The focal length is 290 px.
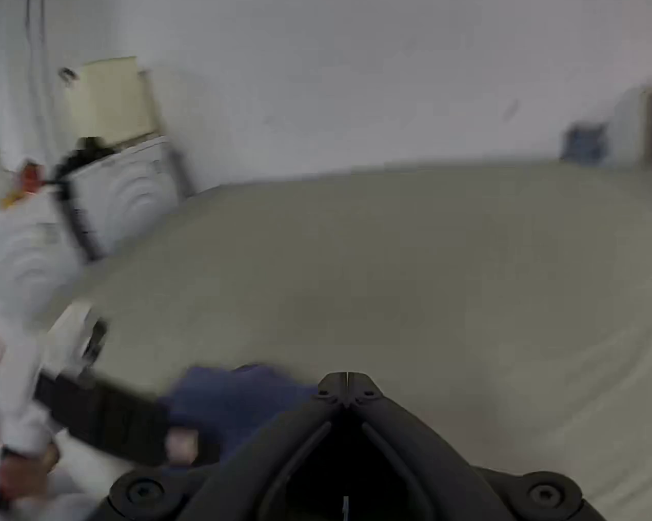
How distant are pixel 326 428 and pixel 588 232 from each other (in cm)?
47.6

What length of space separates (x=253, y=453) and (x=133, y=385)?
0.416 meters

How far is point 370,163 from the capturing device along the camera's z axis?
0.996 metres

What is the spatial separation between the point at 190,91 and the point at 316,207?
118.5cm

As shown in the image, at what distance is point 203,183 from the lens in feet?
4.691

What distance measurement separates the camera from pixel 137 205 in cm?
109.1

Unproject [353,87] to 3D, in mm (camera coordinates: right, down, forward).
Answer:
(95, -672, 1000)

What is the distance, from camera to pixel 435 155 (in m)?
0.892

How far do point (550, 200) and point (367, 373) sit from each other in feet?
1.538

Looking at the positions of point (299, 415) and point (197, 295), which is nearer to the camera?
point (299, 415)

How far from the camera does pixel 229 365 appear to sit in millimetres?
337

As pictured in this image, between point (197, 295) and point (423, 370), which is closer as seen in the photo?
point (423, 370)

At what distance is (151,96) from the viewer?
3.816 ft

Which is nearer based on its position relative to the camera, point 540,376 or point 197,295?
point 540,376

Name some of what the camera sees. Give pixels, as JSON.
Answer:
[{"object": "shirt", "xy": [242, 390]}]

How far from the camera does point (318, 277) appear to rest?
438 millimetres

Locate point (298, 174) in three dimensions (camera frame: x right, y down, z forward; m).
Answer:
(-0.109, -0.328, 1.083)

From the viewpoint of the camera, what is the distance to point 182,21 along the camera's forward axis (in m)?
1.051
